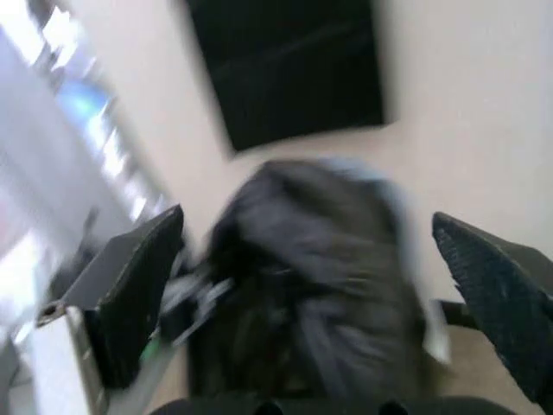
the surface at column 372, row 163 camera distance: 48.6 centimeters
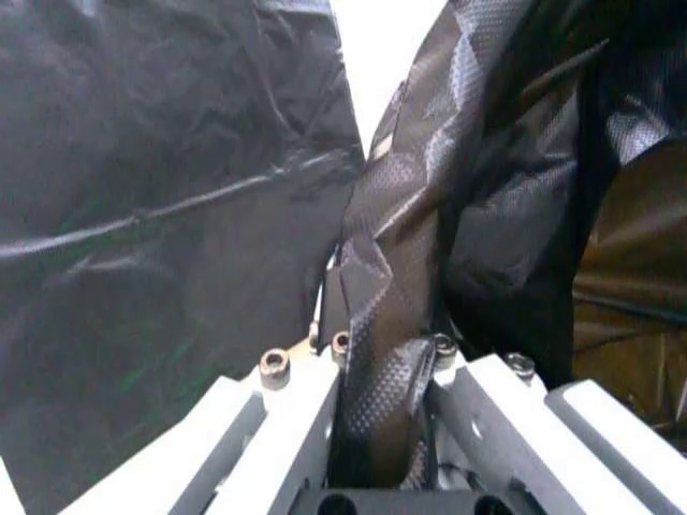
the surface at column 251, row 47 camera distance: 28.2 centimeters
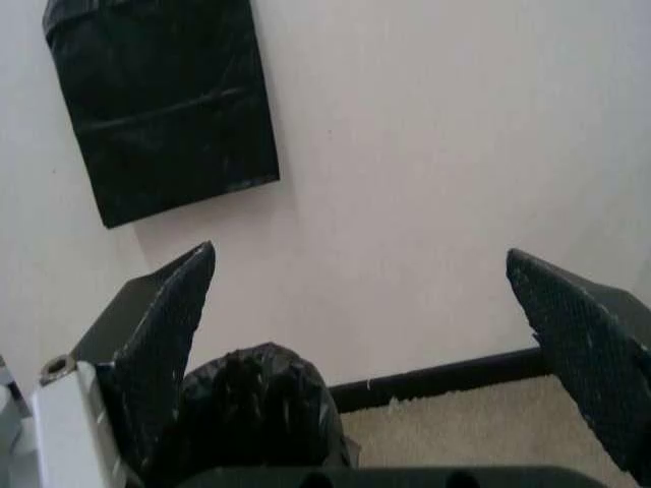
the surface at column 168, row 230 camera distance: 61.3 centimeters
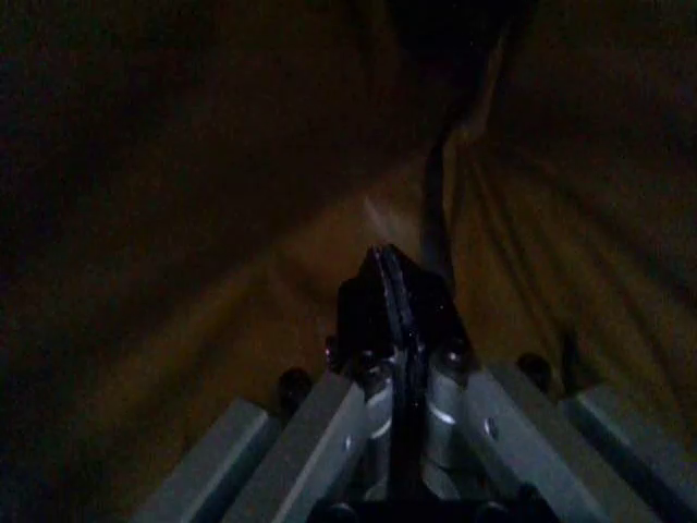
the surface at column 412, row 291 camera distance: 11.4 centimeters
